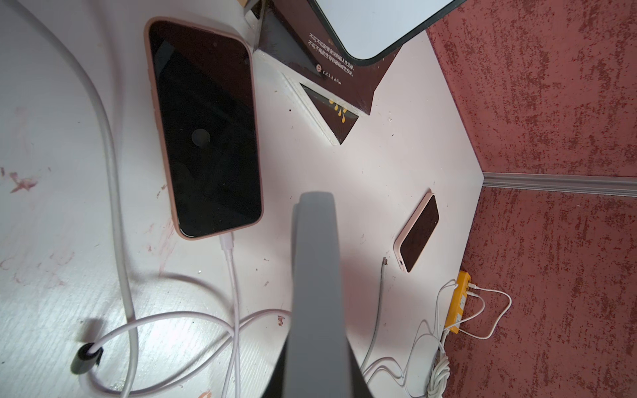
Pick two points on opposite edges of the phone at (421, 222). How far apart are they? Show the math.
True size ~ 15.2 cm
Opposite edges: (398, 264), (435, 198)
Size in pixels = sqrt((435 - 398)**2 + (264 - 198)**2) = 76 px
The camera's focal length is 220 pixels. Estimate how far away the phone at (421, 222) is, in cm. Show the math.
Distance from the camera = focal length * true size / size in pixels = 220 * 15.2 / 76 = 44.0 cm
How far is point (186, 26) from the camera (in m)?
0.16
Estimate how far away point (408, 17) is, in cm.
17.6
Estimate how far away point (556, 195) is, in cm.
61.7
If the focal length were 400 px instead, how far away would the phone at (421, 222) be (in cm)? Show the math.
Distance from the camera = focal length * true size / size in pixels = 400 * 15.2 / 76 = 80.0 cm
